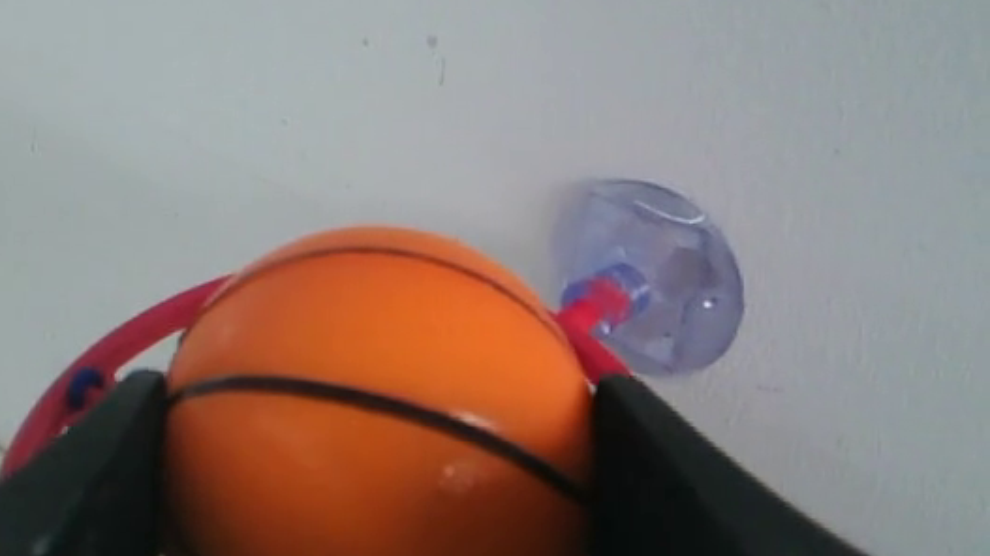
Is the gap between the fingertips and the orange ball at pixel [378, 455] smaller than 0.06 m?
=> Yes
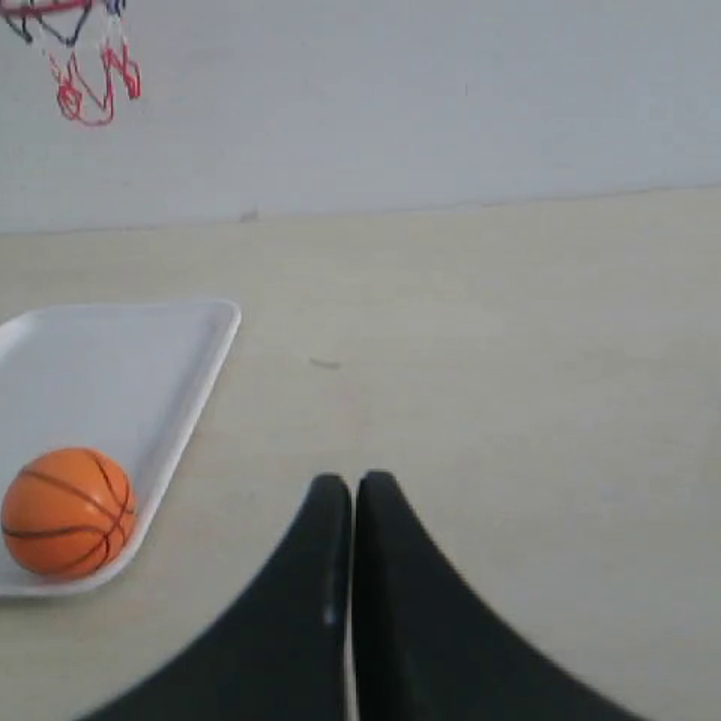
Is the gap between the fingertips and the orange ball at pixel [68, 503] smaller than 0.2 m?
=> No
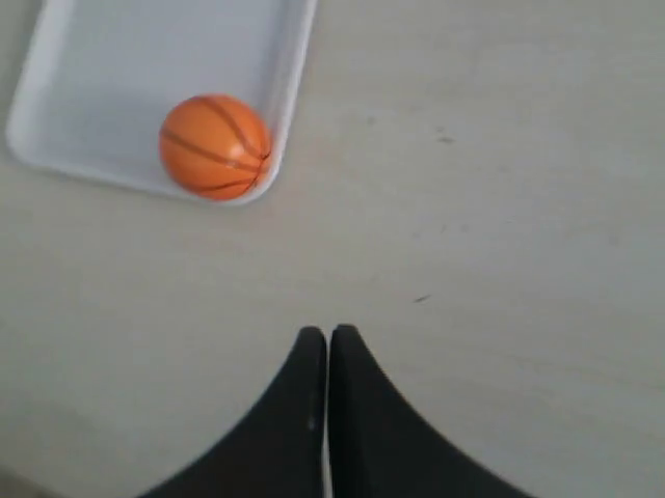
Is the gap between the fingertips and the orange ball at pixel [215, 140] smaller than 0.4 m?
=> Yes
